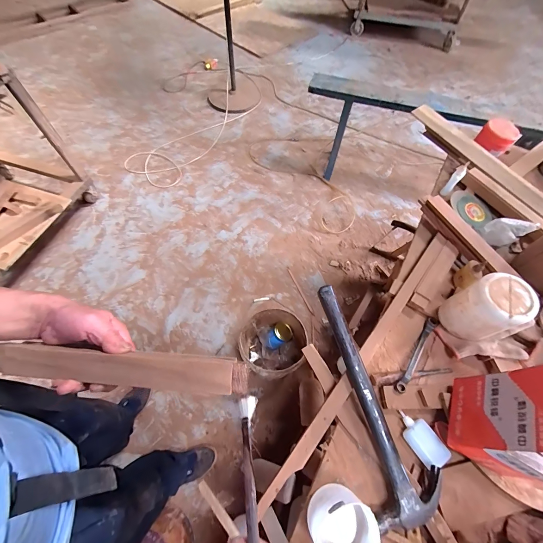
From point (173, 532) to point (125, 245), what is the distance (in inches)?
48.98

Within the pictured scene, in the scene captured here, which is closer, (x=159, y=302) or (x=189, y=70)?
(x=159, y=302)

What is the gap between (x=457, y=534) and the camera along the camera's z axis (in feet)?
1.46

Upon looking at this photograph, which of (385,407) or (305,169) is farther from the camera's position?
(305,169)

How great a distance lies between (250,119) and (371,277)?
4.843 feet

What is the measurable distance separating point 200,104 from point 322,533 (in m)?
2.44

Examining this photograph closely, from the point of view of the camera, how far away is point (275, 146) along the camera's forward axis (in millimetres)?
1893

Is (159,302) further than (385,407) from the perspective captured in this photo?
Yes

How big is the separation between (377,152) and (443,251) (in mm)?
1491

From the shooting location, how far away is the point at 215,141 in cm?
188.1

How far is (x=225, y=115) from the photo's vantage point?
79.77 inches

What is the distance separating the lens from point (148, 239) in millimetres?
1514

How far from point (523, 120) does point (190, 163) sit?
178.3 centimetres

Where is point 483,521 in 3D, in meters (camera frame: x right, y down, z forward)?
(0.347, 0.409, 0.450)

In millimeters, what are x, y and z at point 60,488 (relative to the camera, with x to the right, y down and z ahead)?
(-251, 259, 327)

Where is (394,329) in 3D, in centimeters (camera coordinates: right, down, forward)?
(27.7, 13.1, 62.1)

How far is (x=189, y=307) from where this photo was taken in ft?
4.40

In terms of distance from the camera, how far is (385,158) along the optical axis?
186.8cm

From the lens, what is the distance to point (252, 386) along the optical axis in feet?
3.74

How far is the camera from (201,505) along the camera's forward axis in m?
1.00

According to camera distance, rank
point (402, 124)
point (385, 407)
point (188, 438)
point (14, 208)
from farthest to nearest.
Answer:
point (402, 124)
point (14, 208)
point (188, 438)
point (385, 407)

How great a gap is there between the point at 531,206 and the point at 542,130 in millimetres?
892

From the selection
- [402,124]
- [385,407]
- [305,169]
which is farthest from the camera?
[402,124]
